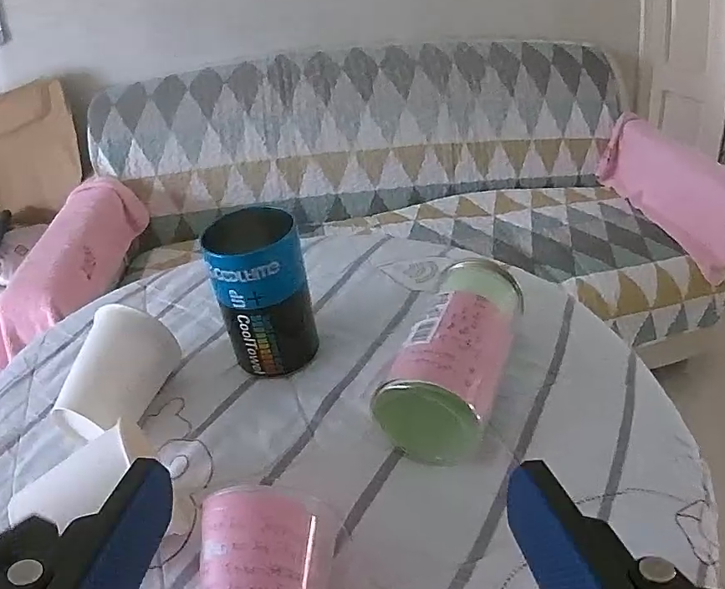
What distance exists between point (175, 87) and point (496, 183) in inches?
37.06

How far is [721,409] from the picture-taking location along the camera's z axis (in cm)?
119.7

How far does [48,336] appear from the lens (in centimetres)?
42.4

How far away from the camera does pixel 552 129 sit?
1.403 metres

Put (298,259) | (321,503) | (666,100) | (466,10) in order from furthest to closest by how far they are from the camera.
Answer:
1. (666,100)
2. (466,10)
3. (298,259)
4. (321,503)

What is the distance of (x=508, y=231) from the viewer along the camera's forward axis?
4.120 ft

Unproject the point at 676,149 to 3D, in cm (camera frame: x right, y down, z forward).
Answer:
(86.2, -41.1, 119.0)

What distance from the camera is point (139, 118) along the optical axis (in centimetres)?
124.1

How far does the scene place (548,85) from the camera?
1.373 metres

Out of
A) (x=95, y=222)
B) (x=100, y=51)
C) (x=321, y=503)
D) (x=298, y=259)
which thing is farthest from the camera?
(x=100, y=51)

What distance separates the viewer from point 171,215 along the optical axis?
1.315 metres

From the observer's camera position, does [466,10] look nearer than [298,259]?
No

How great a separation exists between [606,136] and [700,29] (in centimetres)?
136.1

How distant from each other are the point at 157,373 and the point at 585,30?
1.730 m

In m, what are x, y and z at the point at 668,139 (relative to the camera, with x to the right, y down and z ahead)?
(0.880, -0.458, 1.248)

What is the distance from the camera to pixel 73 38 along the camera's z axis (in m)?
1.204

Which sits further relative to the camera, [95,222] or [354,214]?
[354,214]

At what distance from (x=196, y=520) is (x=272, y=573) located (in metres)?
0.095

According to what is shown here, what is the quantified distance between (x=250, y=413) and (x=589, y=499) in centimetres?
22.4

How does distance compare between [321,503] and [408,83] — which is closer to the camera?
[321,503]

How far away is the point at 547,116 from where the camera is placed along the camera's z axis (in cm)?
139.0

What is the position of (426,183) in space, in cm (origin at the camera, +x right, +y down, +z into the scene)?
(17.9, -30.9, 140.0)

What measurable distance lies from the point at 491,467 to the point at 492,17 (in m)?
1.515
